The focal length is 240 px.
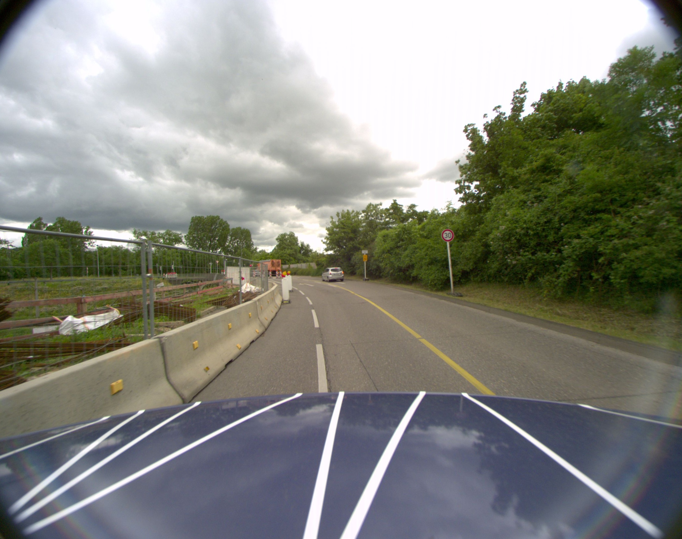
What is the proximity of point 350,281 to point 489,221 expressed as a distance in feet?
58.5

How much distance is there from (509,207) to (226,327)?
979 centimetres

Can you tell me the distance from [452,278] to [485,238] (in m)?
3.49

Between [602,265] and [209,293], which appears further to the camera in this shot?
[209,293]

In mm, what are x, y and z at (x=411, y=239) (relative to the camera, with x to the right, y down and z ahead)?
(5303, -2529, 18274)

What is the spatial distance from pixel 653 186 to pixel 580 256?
217 cm

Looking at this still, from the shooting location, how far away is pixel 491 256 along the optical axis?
32.5 feet

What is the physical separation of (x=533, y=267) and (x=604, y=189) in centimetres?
254

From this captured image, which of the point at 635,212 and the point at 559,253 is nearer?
the point at 635,212

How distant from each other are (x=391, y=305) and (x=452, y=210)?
473 inches

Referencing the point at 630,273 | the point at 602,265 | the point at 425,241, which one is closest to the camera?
the point at 630,273

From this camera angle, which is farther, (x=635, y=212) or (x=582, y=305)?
(x=582, y=305)

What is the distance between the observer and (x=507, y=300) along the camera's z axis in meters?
9.00

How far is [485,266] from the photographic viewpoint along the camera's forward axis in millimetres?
11281

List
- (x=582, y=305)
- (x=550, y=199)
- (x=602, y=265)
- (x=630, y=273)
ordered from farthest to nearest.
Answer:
1. (x=550, y=199)
2. (x=582, y=305)
3. (x=602, y=265)
4. (x=630, y=273)

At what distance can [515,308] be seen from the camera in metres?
8.18

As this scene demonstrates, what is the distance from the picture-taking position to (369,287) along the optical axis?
62.4 feet

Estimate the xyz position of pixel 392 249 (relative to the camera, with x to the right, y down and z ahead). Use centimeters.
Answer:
(406, -188, 1949)

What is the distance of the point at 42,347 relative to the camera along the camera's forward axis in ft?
17.4

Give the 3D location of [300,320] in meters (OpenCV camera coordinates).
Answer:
(-1.40, 1.63, 8.11)

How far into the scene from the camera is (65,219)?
79818 mm

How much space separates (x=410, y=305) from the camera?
10.0m

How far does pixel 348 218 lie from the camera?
127 feet
